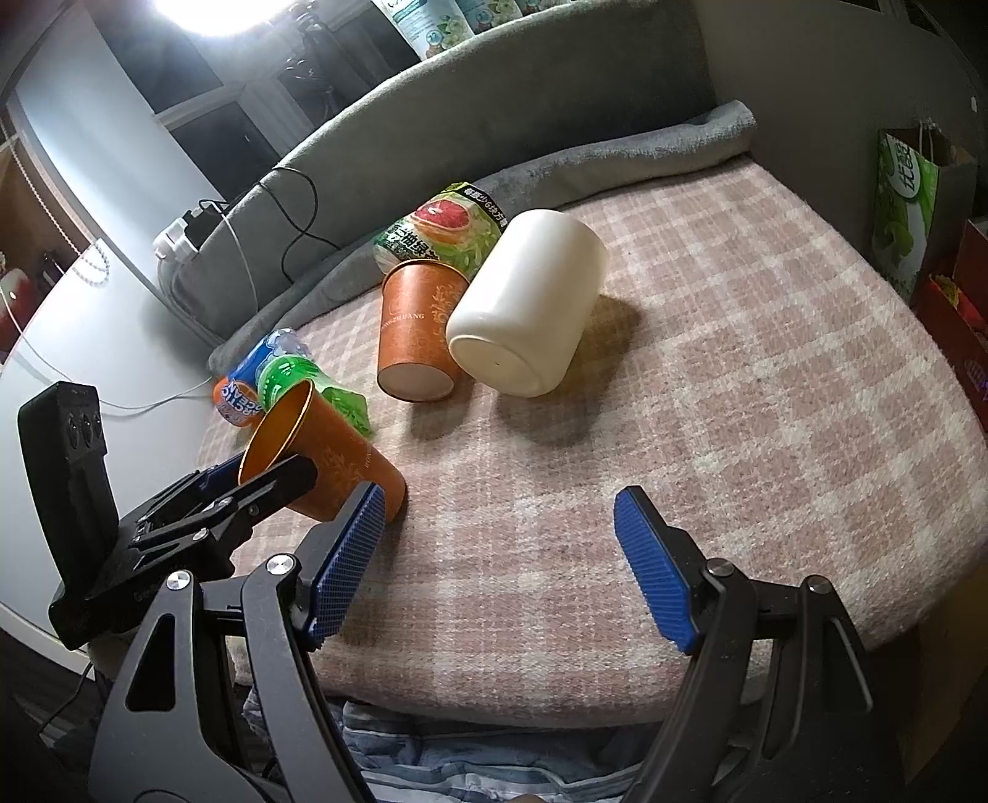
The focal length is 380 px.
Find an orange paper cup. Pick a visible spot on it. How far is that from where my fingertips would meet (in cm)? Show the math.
Where the fingertips would meet: at (499, 495), depth ≈ 12.9 cm
Orange paper cup: at (417, 369), depth ≈ 23.4 cm
Ahead = object depth - fingertip depth = 23.4 - 12.9 = 10.5 cm
Right of the fingertips ≈ -5.0 cm
Down from the fingertips ≈ -5.0 cm
Distance = √(ahead² + right² + down²) = √(10.5² + (-5.0)² + (-5.0)²) = 12.7 cm
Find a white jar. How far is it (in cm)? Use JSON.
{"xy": [516, 324], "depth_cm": 18.1}
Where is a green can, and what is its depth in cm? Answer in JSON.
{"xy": [283, 372], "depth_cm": 28.8}
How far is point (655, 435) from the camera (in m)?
0.18
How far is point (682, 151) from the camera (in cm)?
26.8
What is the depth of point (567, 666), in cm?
13.1
